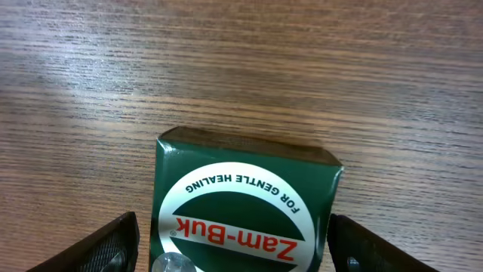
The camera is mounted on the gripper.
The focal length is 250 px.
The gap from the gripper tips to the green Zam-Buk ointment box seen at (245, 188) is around 23 mm.
